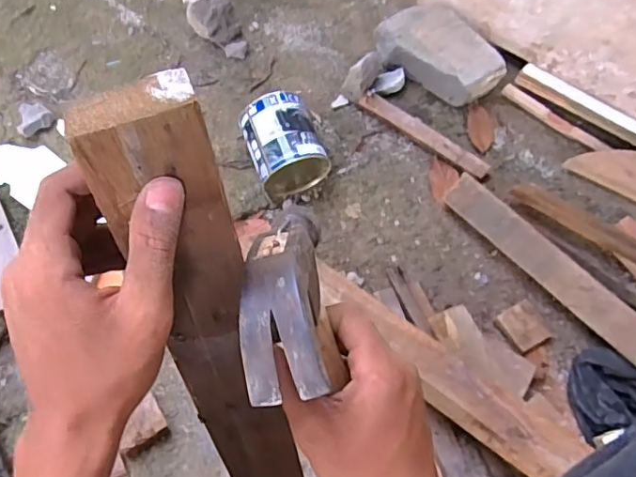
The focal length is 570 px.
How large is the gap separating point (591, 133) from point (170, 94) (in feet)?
3.143

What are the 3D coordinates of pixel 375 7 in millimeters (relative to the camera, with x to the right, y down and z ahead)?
(107, -450, 1126)

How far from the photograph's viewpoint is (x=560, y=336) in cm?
90.0

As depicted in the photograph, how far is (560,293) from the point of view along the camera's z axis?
0.896 metres

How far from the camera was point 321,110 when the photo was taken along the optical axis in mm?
1007

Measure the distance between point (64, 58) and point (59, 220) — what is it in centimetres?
88.1

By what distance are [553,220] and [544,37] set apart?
0.336m

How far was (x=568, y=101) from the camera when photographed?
1045 mm

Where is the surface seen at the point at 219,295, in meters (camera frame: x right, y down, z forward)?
(-0.054, 0.031, 0.308)

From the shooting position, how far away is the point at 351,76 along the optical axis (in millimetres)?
963

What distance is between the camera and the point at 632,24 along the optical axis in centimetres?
99.5

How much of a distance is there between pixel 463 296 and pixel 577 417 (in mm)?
210

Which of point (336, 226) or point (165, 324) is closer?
point (165, 324)

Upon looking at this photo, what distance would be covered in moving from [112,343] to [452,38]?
0.921m

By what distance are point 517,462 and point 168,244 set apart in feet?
1.944

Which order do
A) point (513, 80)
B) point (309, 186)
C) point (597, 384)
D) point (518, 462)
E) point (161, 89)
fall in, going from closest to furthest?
point (161, 89), point (518, 462), point (597, 384), point (309, 186), point (513, 80)

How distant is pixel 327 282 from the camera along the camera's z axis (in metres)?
0.801

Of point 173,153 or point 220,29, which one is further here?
point 220,29

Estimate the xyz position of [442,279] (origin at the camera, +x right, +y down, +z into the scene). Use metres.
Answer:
(0.181, 0.061, 0.908)

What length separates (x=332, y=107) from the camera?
101.2 cm

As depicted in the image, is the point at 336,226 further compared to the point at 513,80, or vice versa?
the point at 513,80

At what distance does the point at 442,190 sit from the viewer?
96.6cm

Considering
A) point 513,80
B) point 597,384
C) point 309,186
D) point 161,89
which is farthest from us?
point 513,80
